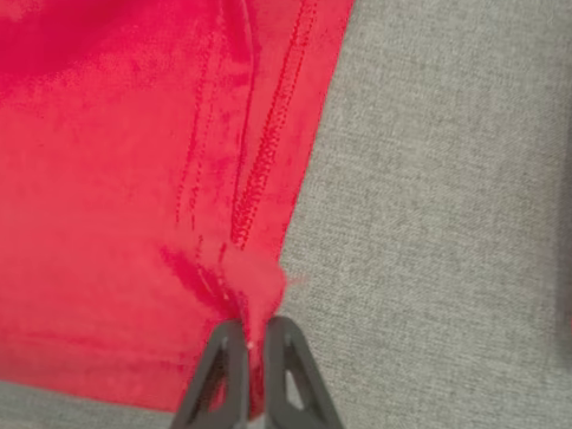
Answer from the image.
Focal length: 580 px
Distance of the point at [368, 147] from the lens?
In this image, the depth of the point at [368, 147] is roughly 0.203 m.

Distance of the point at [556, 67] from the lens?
In this image, the depth of the point at [556, 67] is roughly 0.223 m.

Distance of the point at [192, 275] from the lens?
In this image, the depth of the point at [192, 275] is roughly 0.165 m.

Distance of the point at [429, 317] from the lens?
In this image, the depth of the point at [429, 317] is roughly 0.186 m.

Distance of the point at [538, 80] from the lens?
In this image, the depth of the point at [538, 80] is roughly 0.220 m.

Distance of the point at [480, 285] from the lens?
In this image, the depth of the point at [480, 285] is roughly 0.191 m.

